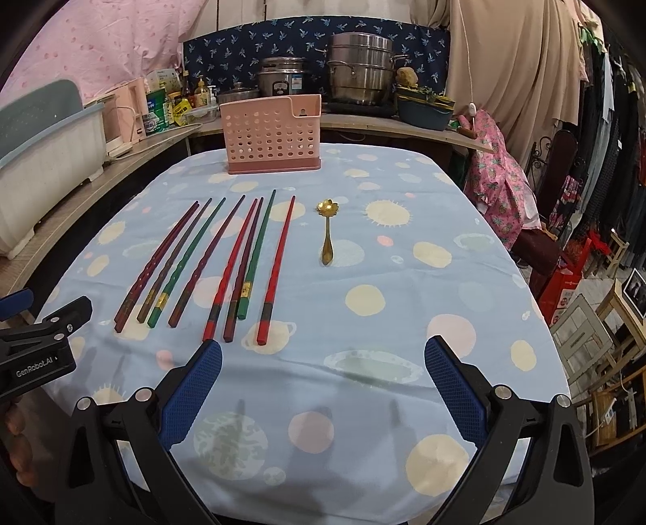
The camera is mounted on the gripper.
sensor-to-spot at pixel (389, 69) distance: 28.8in
the spot at pixel (175, 157) range from camera: 26.5in
farther of the spot at pixel (393, 402) and the spot at pixel (166, 342): The spot at pixel (166, 342)
estimated depth of the spot at pixel (440, 315): 8.2in
sensor-to-spot at pixel (384, 463) distance: 4.8in
estimated depth of the spot at pixel (381, 293): 9.0in
